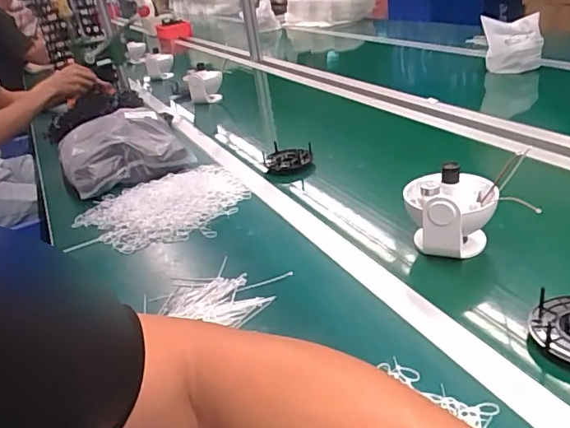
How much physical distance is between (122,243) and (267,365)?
56.1cm

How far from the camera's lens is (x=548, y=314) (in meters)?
0.525

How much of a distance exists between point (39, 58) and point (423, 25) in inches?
67.24

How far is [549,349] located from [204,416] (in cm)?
34.7

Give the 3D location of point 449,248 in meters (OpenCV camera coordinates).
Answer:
(0.209, 0.044, 0.643)

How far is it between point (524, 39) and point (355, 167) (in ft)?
2.260

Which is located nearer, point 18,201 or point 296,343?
point 296,343

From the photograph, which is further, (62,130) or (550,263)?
(62,130)

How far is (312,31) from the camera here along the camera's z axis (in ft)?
7.997

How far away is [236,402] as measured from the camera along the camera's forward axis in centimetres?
30.8

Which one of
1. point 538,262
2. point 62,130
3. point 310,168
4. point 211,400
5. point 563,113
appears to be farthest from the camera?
point 563,113

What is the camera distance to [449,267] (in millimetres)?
665

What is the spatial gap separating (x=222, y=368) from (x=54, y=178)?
1.087 m

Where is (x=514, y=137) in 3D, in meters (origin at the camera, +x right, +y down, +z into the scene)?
(0.446, -0.148, 0.981)

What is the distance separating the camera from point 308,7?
239.4 centimetres

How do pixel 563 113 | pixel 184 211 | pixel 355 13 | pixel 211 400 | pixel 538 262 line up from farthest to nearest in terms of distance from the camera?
1. pixel 355 13
2. pixel 563 113
3. pixel 184 211
4. pixel 538 262
5. pixel 211 400

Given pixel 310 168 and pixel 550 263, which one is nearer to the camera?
pixel 550 263

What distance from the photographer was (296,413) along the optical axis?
29.3 cm

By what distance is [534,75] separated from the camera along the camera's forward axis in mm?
1332

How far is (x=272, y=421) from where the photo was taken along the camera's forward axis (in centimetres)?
30.0

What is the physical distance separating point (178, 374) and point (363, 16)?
243.9 cm

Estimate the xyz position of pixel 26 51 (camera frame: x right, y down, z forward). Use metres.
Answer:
(-1.109, -0.698, 2.209)

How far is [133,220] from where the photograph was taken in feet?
2.813
